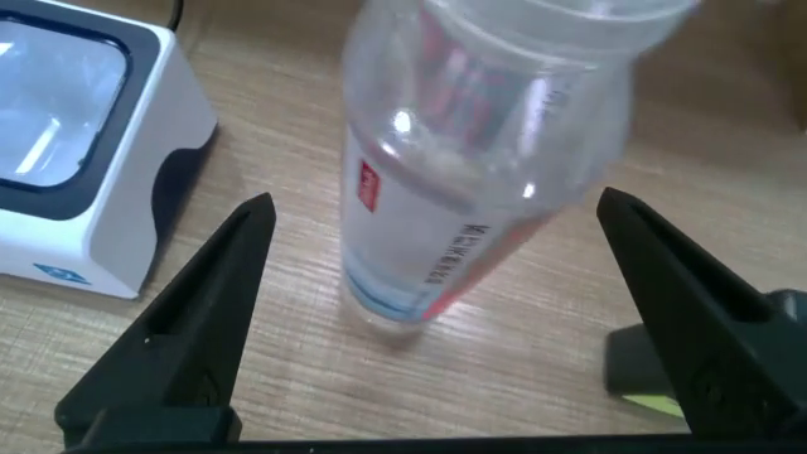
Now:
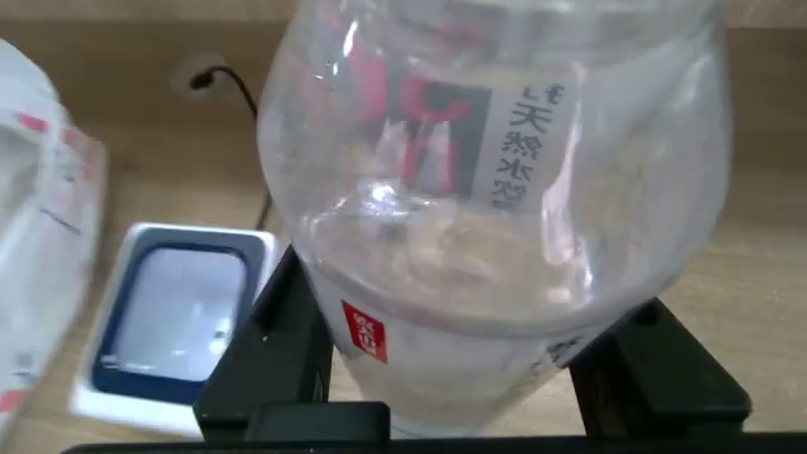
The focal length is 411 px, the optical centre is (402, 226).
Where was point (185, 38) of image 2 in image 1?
out of view
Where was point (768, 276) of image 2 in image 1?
[674, 197]
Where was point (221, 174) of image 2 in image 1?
out of view
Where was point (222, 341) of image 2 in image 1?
[89, 139]
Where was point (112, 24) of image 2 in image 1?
out of view
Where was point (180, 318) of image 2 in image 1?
[31, 106]
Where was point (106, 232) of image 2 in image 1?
out of view
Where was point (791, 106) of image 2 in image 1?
[717, 57]
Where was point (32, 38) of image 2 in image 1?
out of view
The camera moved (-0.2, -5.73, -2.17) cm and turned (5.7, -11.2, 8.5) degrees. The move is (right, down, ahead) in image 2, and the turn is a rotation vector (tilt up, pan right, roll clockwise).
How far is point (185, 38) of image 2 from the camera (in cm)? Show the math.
Match in image 1: out of view, so can't triangulate
Depth: about 43.0 cm
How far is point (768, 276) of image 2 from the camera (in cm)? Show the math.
Match in image 1: (674, 197)
Lens distortion: small
Corrected for the turn = (674, 197) rotated by (-5.7, 11.2, -8.5) degrees = (800, 184)
Parallax in y = 184 - 276 = -92 px
Pixels from centre = 184 - 226 = -42 px
Depth = (focal length * move down - pixels from centre * move ahead) / parallax = (411 * (-5.73) - (-42) * (-2.17)) / (-92) = (-2355.03 - 91.14) / (-92) = -2446.17 / (-92) = 26.6 cm
